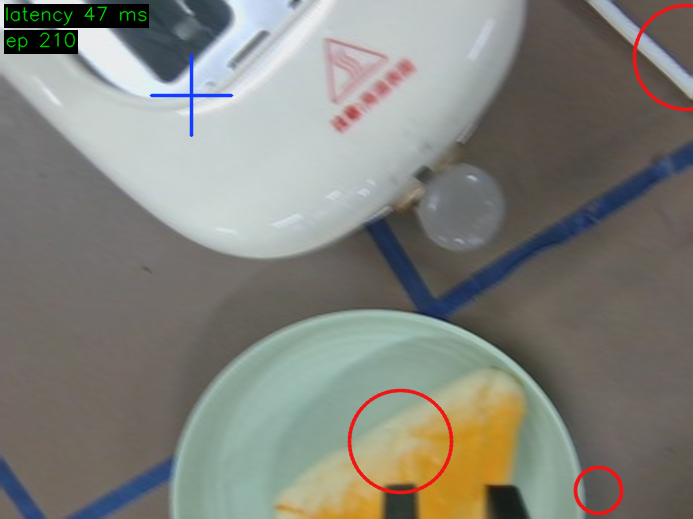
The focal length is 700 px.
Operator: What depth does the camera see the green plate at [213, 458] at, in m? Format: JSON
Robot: {"answer_m": 0.353}
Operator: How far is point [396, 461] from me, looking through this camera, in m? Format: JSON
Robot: {"answer_m": 0.308}
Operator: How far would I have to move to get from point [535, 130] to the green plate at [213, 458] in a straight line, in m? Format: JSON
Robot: {"answer_m": 0.225}
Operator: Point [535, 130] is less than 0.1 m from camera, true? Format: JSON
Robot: {"answer": false}
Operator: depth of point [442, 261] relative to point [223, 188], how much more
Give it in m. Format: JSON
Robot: {"answer_m": 0.149}
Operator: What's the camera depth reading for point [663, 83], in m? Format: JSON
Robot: {"answer_m": 0.313}
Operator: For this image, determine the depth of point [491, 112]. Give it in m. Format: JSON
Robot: {"answer_m": 0.324}
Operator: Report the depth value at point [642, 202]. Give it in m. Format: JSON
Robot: {"answer_m": 0.322}
